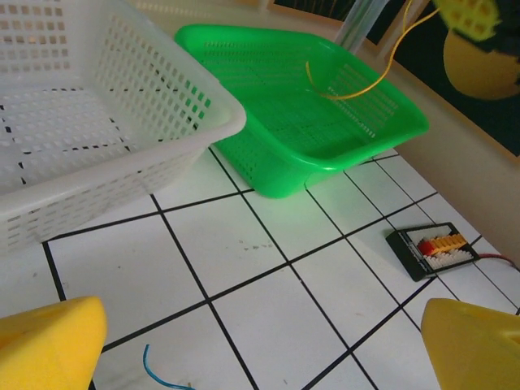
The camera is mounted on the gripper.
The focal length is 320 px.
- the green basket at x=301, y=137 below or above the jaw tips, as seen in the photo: Above
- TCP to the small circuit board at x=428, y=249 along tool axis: 27.3 centimetres
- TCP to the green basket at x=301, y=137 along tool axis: 42.8 centimetres
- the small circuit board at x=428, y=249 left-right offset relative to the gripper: Right 21.8 centimetres
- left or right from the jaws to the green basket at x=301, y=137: Right
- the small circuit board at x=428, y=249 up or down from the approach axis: Down
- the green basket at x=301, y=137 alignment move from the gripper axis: Right 6.3 centimetres, then down 7.0 centimetres
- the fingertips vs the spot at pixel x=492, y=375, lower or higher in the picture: Higher
